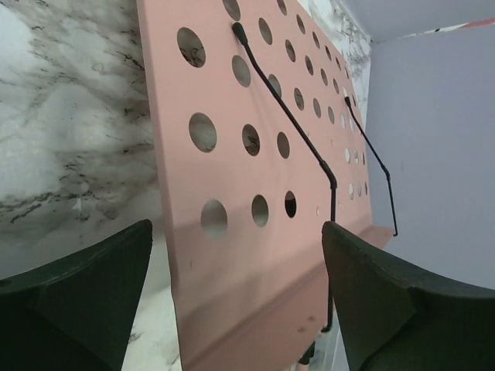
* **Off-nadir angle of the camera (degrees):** 56 degrees
